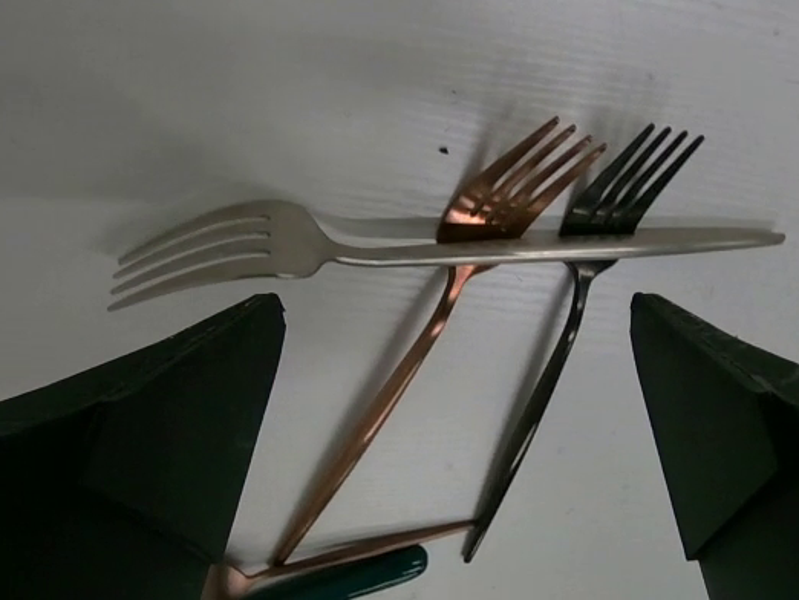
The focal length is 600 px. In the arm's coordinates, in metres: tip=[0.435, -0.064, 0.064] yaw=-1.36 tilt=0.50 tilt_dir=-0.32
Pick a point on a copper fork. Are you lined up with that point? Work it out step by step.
Copper fork: pixel (499, 202)
Going straight down, the gripper lands at: (419, 234)
Gap right in the image ≈ 0.024 m
Gap up in the image ≈ 0.009 m
Image right, in the arm's axes = (cos(yaw), sin(yaw)) = (cos(-1.36), sin(-1.36)) = (0.209, -0.978)
Image up, in the arm's axes = (-sin(yaw), cos(yaw)) = (0.978, 0.209)
Move = gap right × image right + gap up × image up = 0.024 × (0.209, -0.978) + 0.009 × (0.978, 0.209) = (0.014, -0.022) m
Target = tip + move = (0.435, -0.064) + (0.014, -0.022) = (0.449, -0.086) m
Distance to move = √(0.014² + (-0.022)²) = 0.026 m
Lined up (within 0.02 m)? 0.026 ≥ 0.02, so no
